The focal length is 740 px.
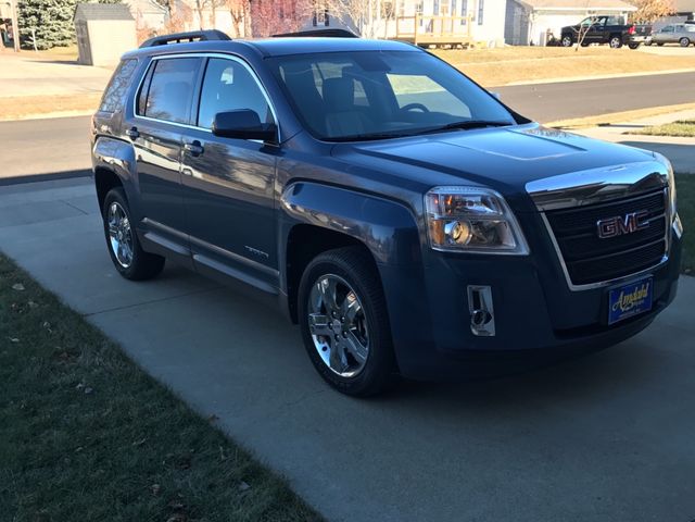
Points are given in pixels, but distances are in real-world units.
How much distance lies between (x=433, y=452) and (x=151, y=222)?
3277mm

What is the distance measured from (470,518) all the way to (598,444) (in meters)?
0.90

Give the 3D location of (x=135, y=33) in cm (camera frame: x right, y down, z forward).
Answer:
(-1016, -1088, 3553)

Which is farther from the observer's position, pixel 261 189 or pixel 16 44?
pixel 16 44

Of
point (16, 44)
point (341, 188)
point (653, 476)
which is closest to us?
point (653, 476)

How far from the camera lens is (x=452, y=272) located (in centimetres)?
342

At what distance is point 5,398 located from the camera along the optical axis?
13.8 feet

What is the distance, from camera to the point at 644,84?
2736 cm

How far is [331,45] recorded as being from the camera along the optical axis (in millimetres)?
5062

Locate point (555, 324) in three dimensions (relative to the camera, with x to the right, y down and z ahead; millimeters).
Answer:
(987, 301, 3523)

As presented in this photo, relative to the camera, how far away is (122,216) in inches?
257

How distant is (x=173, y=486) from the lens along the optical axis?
330 cm

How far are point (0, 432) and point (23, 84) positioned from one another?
1065 inches

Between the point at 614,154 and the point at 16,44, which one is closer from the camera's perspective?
the point at 614,154

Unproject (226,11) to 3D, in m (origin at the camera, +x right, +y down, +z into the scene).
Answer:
(-6.76, -13.91, 41.44)

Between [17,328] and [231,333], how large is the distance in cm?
153

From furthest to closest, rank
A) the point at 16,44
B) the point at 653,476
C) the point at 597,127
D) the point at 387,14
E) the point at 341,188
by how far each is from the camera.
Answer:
the point at 16,44, the point at 387,14, the point at 597,127, the point at 341,188, the point at 653,476

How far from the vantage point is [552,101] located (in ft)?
71.5

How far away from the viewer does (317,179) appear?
13.4 ft

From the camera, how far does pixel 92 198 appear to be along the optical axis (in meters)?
9.92

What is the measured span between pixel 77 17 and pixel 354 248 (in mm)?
35241

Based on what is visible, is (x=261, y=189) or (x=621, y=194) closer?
(x=621, y=194)

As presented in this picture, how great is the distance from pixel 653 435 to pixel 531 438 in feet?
1.97
